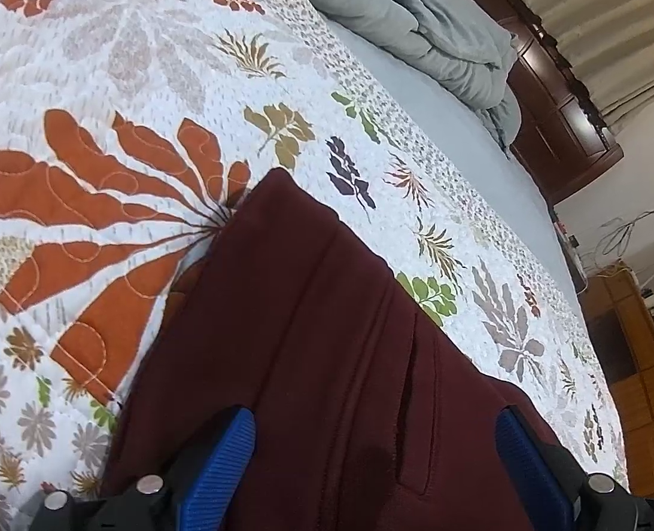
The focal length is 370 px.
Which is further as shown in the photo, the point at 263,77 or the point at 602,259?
the point at 602,259

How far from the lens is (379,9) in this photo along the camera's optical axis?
675 millimetres

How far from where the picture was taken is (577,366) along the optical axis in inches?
20.81

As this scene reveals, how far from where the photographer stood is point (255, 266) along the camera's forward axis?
145mm

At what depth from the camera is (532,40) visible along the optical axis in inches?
53.70

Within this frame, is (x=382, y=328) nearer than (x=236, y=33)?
Yes

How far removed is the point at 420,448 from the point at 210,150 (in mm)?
182

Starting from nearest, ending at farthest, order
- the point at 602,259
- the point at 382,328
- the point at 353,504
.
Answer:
the point at 353,504 < the point at 382,328 < the point at 602,259

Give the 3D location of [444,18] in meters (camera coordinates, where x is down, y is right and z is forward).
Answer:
(-0.745, 0.311, 0.871)

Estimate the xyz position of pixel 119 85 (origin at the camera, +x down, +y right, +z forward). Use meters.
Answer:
(-0.098, -0.112, 0.157)

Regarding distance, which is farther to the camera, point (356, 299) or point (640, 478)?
point (640, 478)

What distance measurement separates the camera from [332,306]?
0.156m

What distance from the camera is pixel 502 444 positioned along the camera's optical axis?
0.301 ft

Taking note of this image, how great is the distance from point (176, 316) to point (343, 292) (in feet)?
0.246

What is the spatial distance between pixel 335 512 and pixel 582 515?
86 millimetres

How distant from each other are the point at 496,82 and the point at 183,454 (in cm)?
139.9

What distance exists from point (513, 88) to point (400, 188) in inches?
63.06

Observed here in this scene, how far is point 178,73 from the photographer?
200 mm

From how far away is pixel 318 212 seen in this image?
179mm

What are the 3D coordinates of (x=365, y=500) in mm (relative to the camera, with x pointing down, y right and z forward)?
(87, 13, 117)

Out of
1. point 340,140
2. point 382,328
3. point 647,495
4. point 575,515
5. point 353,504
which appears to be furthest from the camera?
point 647,495

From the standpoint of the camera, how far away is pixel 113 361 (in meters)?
0.101

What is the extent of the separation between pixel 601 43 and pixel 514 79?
1.786 feet
